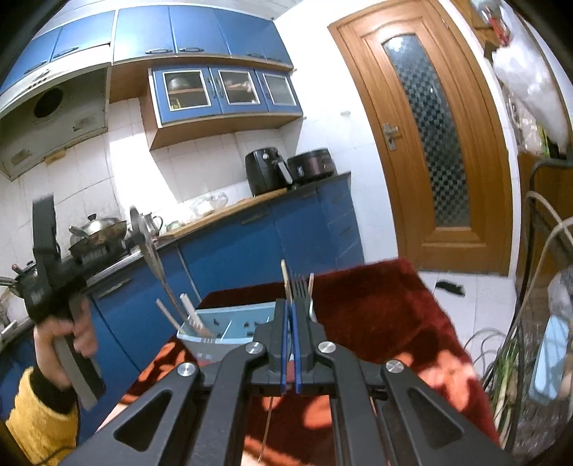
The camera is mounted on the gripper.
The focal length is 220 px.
[request] From this vantage point, how far off is the point at (257, 97)? Give it in cm. No need to be exact.
[reply] 116 cm
[request] Is the point at (385, 114) nearer the camera than the point at (367, 162), or is it the reverse?
[reply] the point at (385, 114)
[request] How far is the point at (156, 161) from me, looking through this camera? Give it in cm. No need to be exact.
[reply] 106 cm
[request] Depth estimate for the point at (133, 306), please. Give it in cm. No need to be exact.
[reply] 61 cm
[request] Distance, the point at (385, 114) to the point at (257, 97)? Give it in cm. No need to be exact.
[reply] 82 cm
[request] Depth reading at the point at (257, 88)? Give it in cm. No need to be exact.
[reply] 116 cm
[request] What's the distance to the point at (214, 225) from the camera position? Give it in cm. No need to be exact.
[reply] 83 cm
[request] Find the real distance, not the image one, between the point at (257, 88) and the point at (133, 306). Give it in cm. No need to be exact.
[reply] 141 cm
